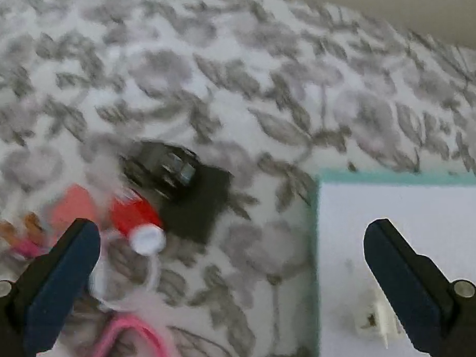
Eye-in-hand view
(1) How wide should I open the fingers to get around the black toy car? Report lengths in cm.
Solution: 3.2
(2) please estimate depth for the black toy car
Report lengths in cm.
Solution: 20.4
